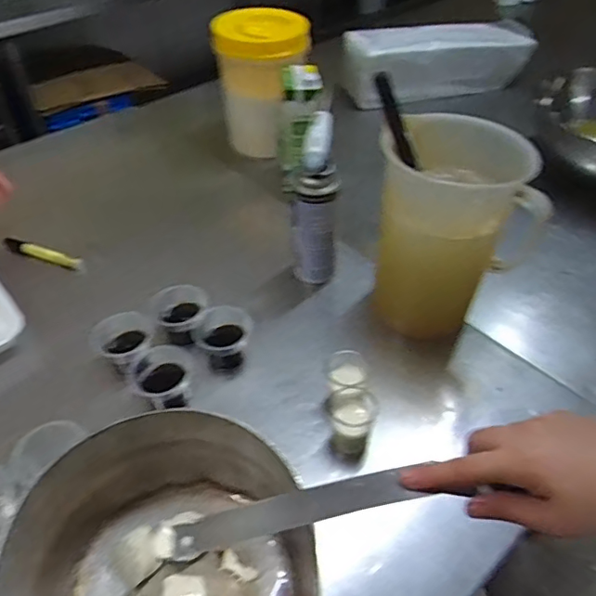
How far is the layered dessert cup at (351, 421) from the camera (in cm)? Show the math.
Edge pixels: (351, 388), (351, 462)
True size ~ 8.2 cm
Size in the image = 462 - 388 = 74 px
Focal length ~ 530 px
Distance from the camera = focal length * true size / size in the image = 530 * 8.2 / 74 = 58.7 cm
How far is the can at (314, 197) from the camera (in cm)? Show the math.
Edge pixels: (321, 110), (310, 285)
True size ~ 24.1 cm
Size in the image = sqrt((321 - 310)**2 + (285 - 110)**2) = 175 px
Distance from the camera = focal length * true size / size in the image = 530 * 24.1 / 175 = 73.0 cm
